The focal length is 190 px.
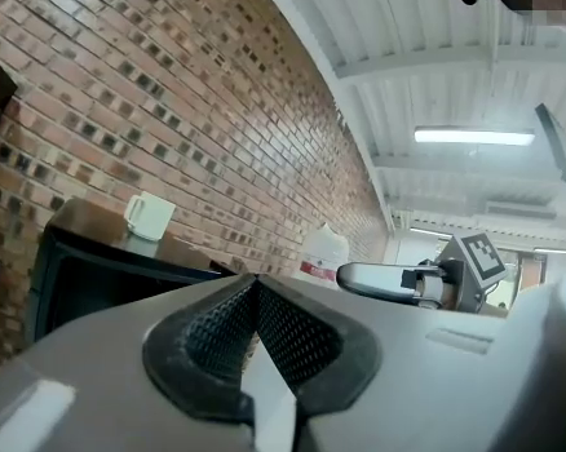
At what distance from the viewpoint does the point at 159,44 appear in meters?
0.396

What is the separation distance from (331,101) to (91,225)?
1725 millimetres

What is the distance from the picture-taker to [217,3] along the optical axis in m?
0.472

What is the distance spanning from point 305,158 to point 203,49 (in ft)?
2.935

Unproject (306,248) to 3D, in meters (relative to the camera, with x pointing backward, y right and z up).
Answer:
(-1.113, 0.133, -0.127)

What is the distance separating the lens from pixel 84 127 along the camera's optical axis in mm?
333

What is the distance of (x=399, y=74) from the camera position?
1.230 metres

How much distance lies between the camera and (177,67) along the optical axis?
1.575ft

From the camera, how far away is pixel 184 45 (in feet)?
1.516

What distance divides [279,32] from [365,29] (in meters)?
0.842

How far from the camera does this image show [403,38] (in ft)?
3.284

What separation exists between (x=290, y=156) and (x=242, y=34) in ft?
2.365

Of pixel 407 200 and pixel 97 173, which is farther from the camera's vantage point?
pixel 407 200

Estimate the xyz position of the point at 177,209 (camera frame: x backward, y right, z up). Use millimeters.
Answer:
(-657, -388, 49)

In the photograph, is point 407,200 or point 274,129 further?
point 407,200

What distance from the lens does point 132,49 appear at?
1.114 ft

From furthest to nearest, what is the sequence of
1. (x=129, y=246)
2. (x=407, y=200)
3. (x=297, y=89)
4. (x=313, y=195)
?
1. (x=407, y=200)
2. (x=313, y=195)
3. (x=297, y=89)
4. (x=129, y=246)

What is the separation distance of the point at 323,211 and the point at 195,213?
1.152 metres

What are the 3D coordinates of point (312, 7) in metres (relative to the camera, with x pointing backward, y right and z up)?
(-0.933, 0.313, 1.648)

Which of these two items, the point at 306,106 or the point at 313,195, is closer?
the point at 306,106

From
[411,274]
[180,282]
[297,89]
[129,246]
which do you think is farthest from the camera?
[297,89]

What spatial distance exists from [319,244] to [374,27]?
1.690m

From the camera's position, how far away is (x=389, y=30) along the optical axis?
974 millimetres
